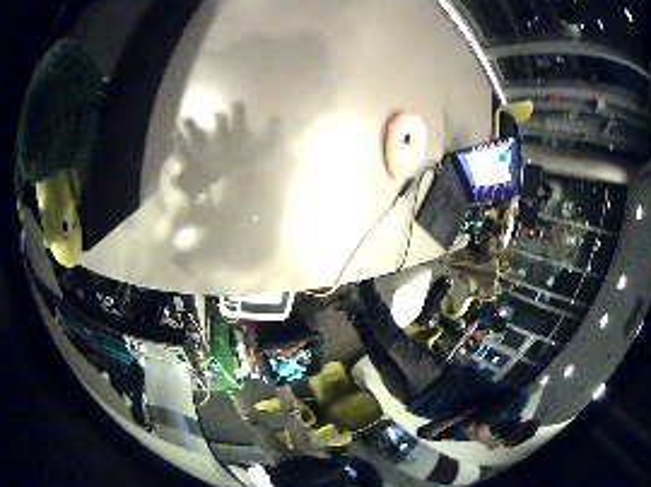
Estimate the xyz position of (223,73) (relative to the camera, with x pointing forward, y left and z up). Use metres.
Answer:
(0.162, 0.162, 0.226)

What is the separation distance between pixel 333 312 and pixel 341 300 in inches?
6.35

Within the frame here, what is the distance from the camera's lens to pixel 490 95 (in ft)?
1.634

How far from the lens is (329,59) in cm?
20.6

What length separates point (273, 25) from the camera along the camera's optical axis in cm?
14.0

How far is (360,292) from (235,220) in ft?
3.240

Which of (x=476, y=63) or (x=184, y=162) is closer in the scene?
(x=184, y=162)

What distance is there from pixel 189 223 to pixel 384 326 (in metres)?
0.969

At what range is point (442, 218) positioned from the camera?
1.806 feet

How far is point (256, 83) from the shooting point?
190 mm

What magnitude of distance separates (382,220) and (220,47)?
18.66 inches

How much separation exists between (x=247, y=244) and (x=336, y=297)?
4.166 ft

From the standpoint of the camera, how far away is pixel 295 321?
1227 mm

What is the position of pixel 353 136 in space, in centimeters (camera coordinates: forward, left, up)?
(29.9, -5.2, 20.1)

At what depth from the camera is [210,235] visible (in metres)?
0.271

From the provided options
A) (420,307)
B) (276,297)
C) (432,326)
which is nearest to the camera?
(276,297)

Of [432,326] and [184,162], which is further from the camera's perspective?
[432,326]

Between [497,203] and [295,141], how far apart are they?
294.2cm

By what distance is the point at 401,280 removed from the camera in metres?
1.401

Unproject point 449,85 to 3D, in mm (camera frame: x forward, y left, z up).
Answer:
(345, -410, 477)

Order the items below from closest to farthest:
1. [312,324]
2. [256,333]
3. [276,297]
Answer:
[276,297]
[256,333]
[312,324]

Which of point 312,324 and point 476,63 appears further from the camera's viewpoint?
point 312,324

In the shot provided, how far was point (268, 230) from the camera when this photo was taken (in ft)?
1.020
